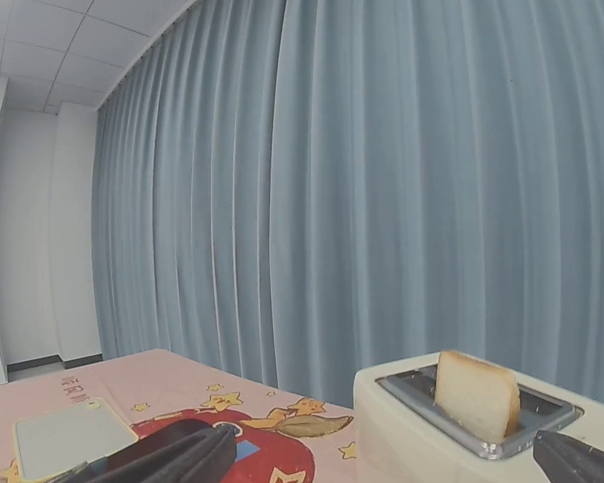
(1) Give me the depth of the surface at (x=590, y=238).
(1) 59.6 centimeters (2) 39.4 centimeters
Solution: 1
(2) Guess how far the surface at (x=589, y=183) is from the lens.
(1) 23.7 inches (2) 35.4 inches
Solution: 1
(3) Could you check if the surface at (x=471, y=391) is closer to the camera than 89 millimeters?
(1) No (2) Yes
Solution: 1
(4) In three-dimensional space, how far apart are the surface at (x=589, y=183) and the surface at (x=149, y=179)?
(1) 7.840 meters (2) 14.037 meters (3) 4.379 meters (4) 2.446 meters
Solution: 4
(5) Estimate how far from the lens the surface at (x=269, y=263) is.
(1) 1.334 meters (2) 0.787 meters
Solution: 1
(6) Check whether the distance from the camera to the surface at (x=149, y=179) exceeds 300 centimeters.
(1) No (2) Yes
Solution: 1
